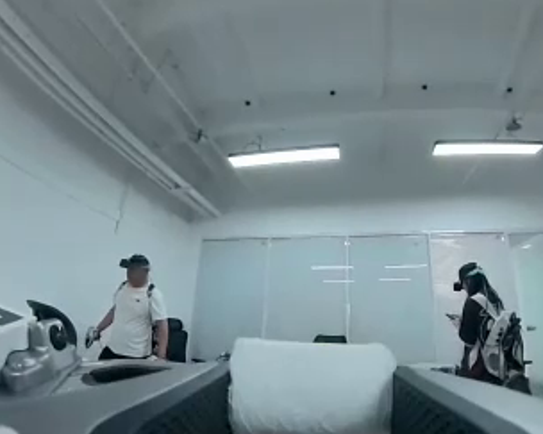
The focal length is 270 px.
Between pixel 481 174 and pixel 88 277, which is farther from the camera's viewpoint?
pixel 481 174

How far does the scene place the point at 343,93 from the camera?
2.789 m

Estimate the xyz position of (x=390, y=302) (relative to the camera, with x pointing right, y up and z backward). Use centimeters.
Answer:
(135.8, -99.4, -280.5)

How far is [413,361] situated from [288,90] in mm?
3358

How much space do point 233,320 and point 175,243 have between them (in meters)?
1.301

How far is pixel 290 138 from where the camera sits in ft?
11.437

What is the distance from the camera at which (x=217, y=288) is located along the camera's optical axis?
3.603 metres

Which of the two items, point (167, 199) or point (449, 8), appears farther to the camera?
point (167, 199)

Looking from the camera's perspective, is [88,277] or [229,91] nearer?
[88,277]

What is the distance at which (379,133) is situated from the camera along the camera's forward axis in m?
3.118

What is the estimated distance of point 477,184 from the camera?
2.921m

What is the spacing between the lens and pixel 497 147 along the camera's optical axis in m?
1.912

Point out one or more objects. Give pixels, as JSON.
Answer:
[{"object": "white roll", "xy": [306, 393]}]

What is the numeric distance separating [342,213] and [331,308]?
123.0 cm

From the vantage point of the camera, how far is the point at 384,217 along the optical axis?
3213mm

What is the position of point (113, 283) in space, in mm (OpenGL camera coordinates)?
(-1706, -678, -2691)

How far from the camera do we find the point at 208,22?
2.218m

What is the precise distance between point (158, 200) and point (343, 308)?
2.691 meters
